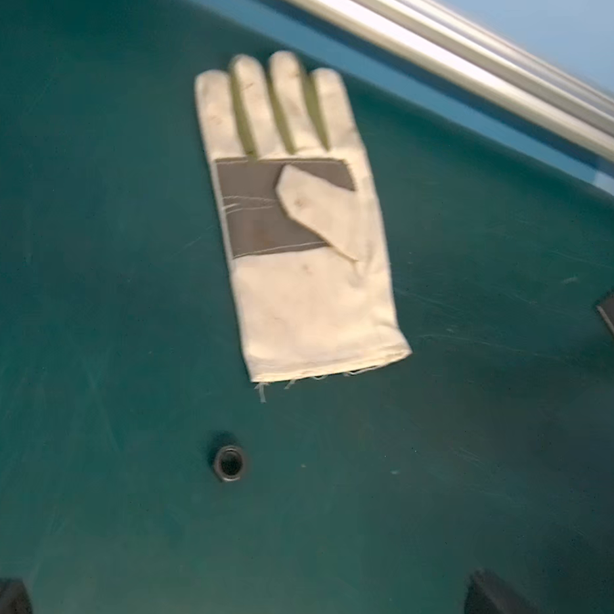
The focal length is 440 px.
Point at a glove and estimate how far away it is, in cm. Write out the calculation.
Position in the image: (295, 190)
Edge pixels: (270, 87), (331, 373)
Size in the image = √((331 − 270)² + (373 − 87)²) = 292 px
Physical size ≈ 22.2 cm
Distance from the camera = focal length × physical size ÷ size in the image = 440 × 22.2 ÷ 292 = 33.5 cm
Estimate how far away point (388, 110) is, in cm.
39.5
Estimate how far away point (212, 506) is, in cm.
26.4
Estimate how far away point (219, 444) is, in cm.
27.5
